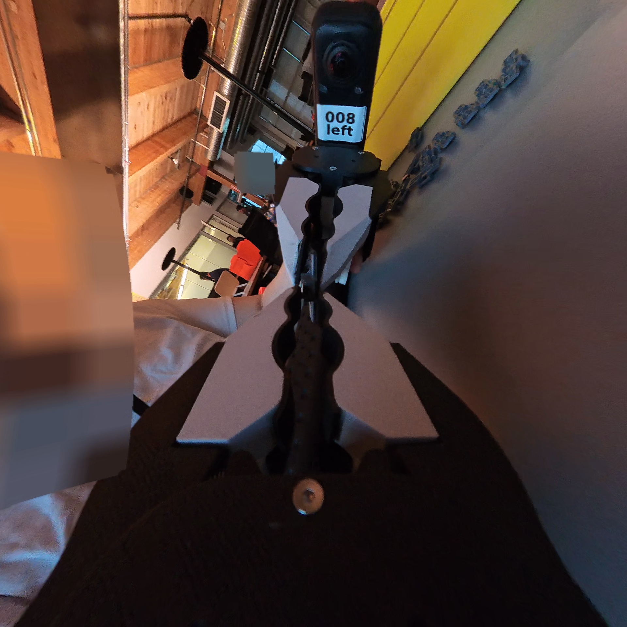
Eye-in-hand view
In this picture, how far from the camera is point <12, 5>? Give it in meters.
approx. 1.987 m

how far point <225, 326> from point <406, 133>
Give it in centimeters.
approx. 39.4 cm

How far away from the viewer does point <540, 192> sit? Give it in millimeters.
approx. 138 mm

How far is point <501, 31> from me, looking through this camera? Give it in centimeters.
approx. 25.2 cm

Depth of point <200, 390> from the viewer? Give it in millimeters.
approx. 77 mm

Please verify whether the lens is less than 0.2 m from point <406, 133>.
no

